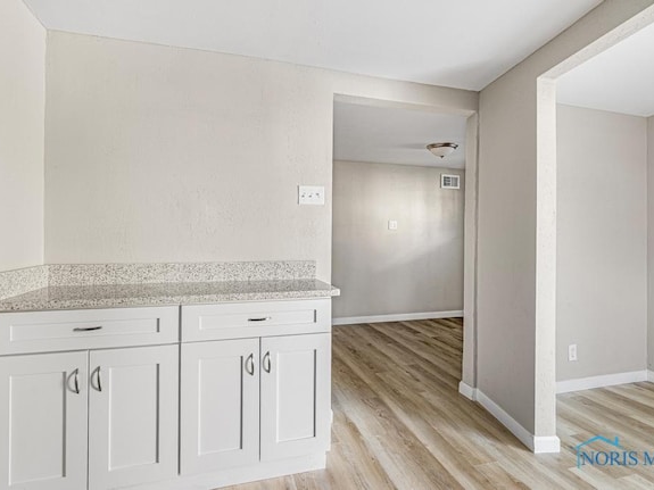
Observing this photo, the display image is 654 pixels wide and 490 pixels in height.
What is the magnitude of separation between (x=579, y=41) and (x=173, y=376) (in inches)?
96.9

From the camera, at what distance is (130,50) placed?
204 centimetres

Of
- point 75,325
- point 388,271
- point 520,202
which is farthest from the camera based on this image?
point 388,271

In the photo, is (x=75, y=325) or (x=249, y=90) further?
(x=249, y=90)

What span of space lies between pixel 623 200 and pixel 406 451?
2.68 meters

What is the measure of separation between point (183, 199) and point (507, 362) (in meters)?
2.20

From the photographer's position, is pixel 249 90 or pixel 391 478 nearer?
pixel 391 478

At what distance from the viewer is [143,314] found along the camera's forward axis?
1.64 m

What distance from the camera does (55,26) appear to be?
1919 millimetres

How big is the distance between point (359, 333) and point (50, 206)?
11.4 ft

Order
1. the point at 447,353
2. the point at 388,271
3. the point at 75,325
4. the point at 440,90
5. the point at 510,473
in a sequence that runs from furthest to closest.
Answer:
the point at 388,271
the point at 447,353
the point at 440,90
the point at 510,473
the point at 75,325

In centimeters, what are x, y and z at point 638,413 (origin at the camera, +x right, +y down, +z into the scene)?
(212, 115, 250)

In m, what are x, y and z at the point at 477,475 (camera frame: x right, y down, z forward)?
(0.74, 1.14, 1.82)

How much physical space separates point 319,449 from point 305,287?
0.82m

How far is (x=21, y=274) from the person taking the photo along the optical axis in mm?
1683

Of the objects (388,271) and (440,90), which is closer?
(440,90)

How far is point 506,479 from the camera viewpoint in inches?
70.8

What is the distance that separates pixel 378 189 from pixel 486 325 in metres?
2.92

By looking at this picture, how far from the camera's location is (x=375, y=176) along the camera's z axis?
514cm

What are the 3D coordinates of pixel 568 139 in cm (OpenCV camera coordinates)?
(187, -82, 285)

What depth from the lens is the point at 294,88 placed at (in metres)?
2.29

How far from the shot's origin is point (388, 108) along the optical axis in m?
2.79

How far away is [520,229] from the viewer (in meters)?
2.21
